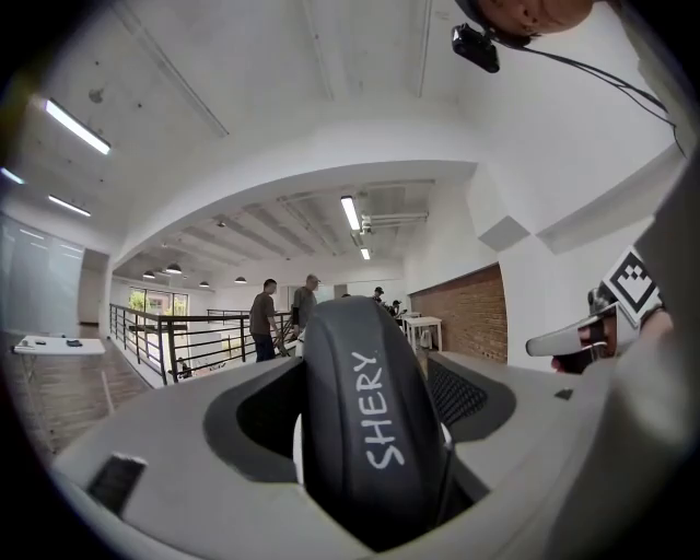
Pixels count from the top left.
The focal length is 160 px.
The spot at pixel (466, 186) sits 1148 millimeters from the camera.
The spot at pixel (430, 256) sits 2960 millimeters from the camera.
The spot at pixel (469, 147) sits 925 millimeters from the camera.
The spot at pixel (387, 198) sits 2984 millimeters from the camera.
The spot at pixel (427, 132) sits 988 millimeters from the camera.
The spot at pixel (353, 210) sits 2745 millimeters from the camera.
